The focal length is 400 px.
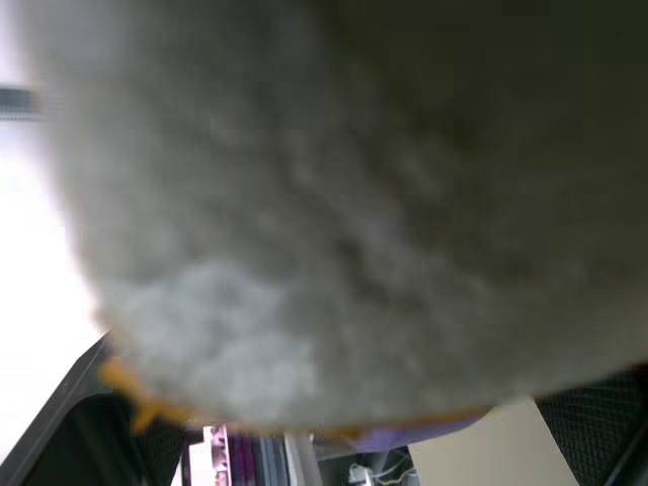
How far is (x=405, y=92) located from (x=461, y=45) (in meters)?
0.013

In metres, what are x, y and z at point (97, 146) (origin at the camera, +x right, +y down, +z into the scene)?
(-0.047, -0.020, 0.083)

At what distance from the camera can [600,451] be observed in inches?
2.69

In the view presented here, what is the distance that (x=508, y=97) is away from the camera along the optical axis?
0.076 metres

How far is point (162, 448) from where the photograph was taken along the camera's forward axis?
0.234 feet

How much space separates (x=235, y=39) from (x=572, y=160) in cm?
6.9

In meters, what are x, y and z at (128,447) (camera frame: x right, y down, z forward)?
(-0.032, 0.033, 0.065)

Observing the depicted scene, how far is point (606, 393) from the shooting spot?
0.066 m

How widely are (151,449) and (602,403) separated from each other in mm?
77

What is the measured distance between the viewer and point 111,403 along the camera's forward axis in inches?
2.50

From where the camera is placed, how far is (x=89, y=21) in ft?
0.256

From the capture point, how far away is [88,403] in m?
0.061

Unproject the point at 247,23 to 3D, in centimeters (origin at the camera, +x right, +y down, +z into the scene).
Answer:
(-1.4, -4.2, 7.5)

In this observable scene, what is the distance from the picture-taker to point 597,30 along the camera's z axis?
0.069 metres

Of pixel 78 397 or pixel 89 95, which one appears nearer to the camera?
pixel 78 397

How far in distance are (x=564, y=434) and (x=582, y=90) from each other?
0.066 m

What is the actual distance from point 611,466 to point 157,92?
4.31 inches

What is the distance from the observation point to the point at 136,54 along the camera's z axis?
0.079m
